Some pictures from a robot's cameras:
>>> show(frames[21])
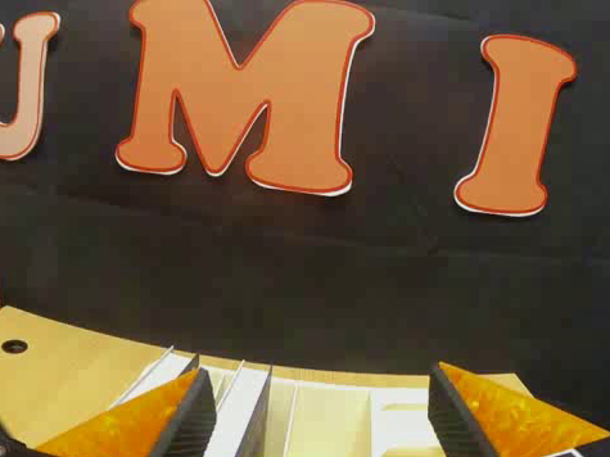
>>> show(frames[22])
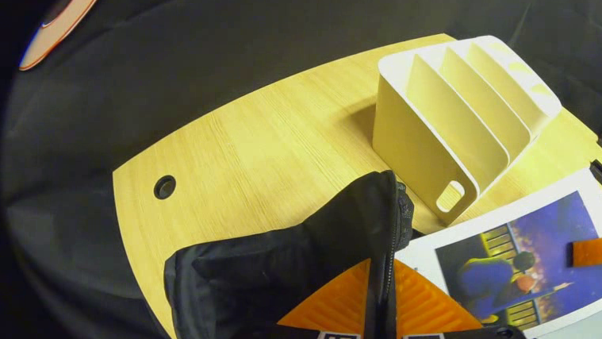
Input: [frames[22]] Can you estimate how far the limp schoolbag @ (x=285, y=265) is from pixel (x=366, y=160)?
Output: 0.257 metres
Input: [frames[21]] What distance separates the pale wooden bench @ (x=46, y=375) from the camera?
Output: 0.557 metres
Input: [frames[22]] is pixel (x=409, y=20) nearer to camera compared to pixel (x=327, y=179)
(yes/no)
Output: no
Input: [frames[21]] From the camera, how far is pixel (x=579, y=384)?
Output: 0.673 metres
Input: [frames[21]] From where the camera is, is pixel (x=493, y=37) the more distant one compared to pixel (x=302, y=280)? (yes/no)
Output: no
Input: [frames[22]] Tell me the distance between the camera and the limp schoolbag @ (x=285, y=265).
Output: 0.324 metres
